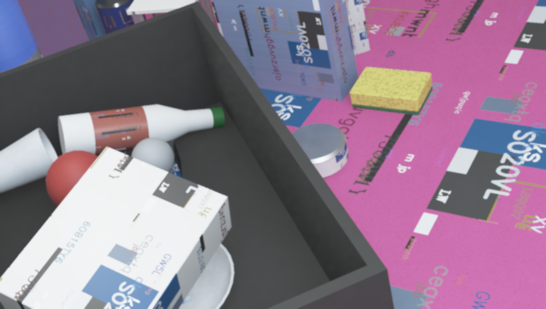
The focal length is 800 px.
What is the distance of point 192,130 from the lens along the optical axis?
1.163 metres

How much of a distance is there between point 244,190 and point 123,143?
0.608 feet

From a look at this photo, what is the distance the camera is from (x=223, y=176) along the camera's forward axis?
3.616 feet

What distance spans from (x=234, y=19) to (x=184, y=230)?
0.475 meters

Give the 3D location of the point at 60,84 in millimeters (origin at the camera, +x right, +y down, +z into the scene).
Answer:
(-300, -100, 1136)

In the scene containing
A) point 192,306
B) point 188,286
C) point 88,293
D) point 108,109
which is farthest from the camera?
point 108,109

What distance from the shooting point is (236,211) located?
1.041 meters

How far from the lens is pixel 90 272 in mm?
775

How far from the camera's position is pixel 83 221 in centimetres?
81.2

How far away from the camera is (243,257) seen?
974mm

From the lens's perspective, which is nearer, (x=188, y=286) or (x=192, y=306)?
(x=188, y=286)

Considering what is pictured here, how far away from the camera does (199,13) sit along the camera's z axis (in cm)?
112.4

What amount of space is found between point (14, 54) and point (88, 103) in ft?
0.403

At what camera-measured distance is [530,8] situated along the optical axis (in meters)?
1.272

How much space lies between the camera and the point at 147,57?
3.806 feet

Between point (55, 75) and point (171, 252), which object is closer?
point (171, 252)

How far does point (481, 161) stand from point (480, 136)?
0.167 feet

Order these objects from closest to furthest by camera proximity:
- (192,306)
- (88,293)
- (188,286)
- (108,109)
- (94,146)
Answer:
(88,293) → (188,286) → (192,306) → (94,146) → (108,109)

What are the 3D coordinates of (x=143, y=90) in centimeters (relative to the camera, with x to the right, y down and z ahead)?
(-19.1, -9.5, 118.7)

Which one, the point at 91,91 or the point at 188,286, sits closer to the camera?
the point at 188,286

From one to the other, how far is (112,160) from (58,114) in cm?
33.8

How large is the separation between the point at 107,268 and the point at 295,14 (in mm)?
497

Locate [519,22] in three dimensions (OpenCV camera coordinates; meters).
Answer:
(0.383, -0.204, 1.247)
